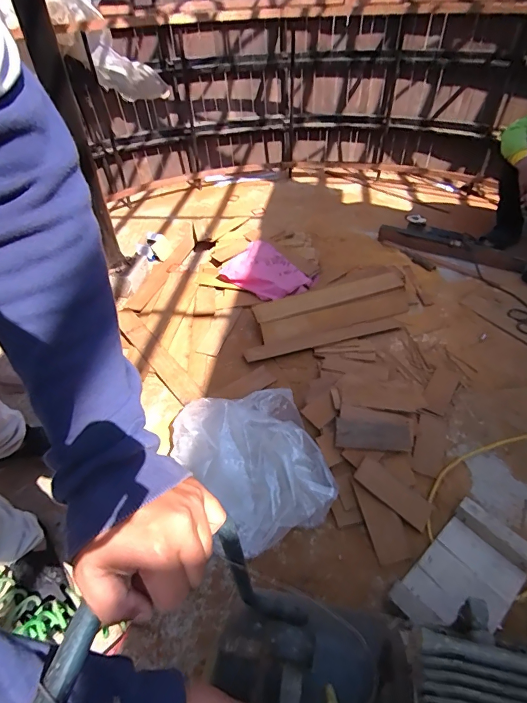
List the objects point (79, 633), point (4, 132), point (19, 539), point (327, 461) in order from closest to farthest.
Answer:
point (4, 132)
point (79, 633)
point (19, 539)
point (327, 461)

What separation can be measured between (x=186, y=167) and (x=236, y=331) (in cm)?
159.5

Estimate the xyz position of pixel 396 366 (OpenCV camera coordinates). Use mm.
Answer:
(459, 51, 1342)

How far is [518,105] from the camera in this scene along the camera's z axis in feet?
7.056

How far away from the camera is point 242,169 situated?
2.628 metres

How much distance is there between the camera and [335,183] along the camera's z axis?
2.564 m

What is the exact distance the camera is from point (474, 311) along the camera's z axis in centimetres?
154.6

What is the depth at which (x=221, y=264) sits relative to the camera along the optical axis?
5.582 feet

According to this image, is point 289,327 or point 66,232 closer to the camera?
point 66,232

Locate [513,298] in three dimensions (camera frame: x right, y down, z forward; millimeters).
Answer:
(1036, -220, 1601)

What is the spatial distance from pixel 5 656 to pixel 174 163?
105.59 inches

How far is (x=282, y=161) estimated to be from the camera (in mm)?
2645

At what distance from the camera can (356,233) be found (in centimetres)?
206.0

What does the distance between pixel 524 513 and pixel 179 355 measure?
3.559ft

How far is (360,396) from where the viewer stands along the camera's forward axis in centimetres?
110.0

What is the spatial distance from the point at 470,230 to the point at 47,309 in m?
2.357

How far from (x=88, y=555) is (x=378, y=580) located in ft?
2.592

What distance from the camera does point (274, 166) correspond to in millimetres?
2675

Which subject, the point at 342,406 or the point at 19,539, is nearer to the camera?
the point at 19,539

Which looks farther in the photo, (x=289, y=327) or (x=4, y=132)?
(x=289, y=327)

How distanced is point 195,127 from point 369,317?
1.877 meters

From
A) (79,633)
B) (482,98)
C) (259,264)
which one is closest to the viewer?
(79,633)

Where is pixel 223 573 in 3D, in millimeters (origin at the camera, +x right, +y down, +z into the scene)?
(-91, 510, 890)
